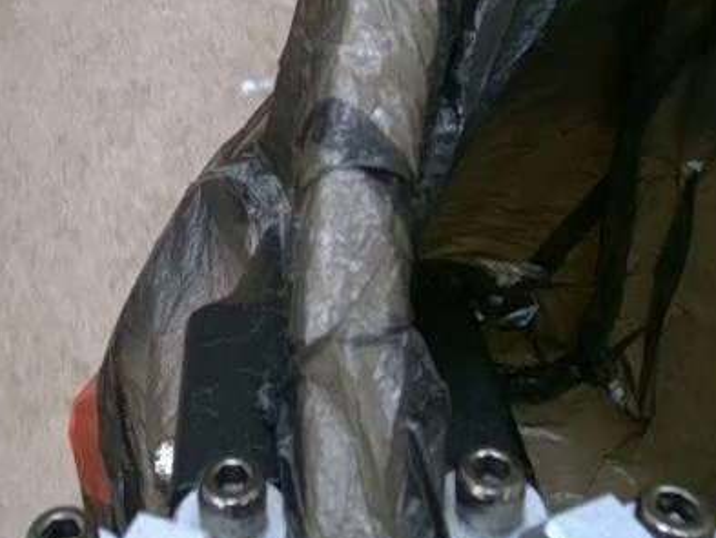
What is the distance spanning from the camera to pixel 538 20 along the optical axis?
146 mm

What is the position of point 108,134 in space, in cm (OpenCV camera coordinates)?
(-16.4, -6.6, 56.4)

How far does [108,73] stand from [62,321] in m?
0.154

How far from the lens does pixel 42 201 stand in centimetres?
53.0

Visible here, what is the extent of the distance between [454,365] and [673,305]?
141 millimetres

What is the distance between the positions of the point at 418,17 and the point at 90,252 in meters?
0.432

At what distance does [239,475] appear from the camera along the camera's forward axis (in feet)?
0.346

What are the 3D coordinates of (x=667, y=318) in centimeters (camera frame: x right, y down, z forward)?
(8.2, 0.9, 25.0)

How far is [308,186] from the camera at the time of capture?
0.117m

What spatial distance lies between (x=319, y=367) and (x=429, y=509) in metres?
0.018

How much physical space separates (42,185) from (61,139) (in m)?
0.030

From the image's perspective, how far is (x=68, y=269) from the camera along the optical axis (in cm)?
51.0

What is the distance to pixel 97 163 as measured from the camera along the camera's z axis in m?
0.551

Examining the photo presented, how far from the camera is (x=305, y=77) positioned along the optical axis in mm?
134

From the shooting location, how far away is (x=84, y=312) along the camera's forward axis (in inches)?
19.60

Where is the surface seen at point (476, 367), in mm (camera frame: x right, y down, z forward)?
(16, 10, 126)

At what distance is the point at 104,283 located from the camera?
1.673ft
